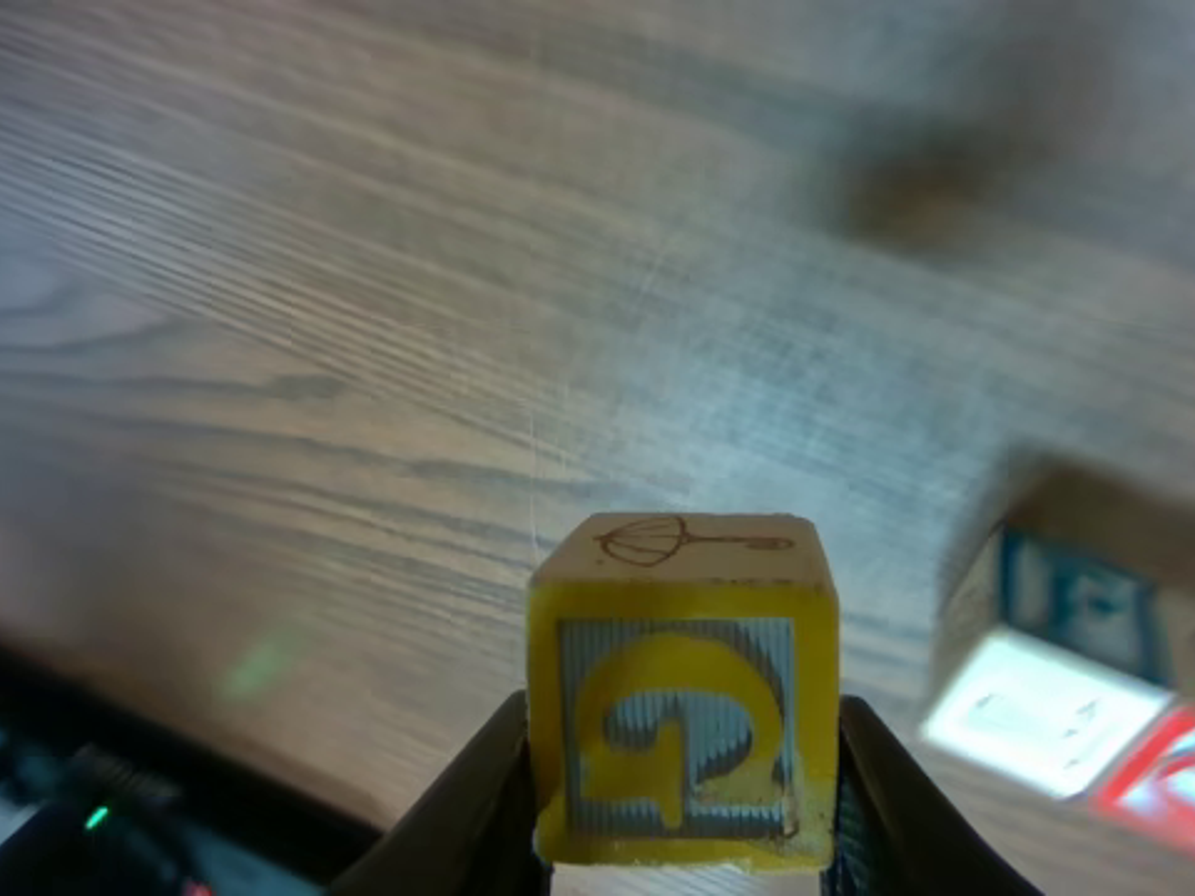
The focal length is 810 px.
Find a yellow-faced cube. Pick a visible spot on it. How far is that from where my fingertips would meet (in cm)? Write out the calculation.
Where the fingertips would meet: pixel (680, 741), depth ≈ 9.5 cm
Yellow-faced cube: pixel (680, 601), depth ≈ 7.6 cm
Forward = object depth - fingertip depth = 7.6 - 9.5 = -1.9 cm
Right of the fingertips ≈ 0.0 cm
Down from the fingertips ≈ -2.0 cm
Total distance = √(forward² + right² + down²) = √((-1.9)² + 0.0² + (-2.0)²) = 2.8 cm
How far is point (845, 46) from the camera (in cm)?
12.2
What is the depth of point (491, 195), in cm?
15.4
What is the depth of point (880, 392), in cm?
14.9
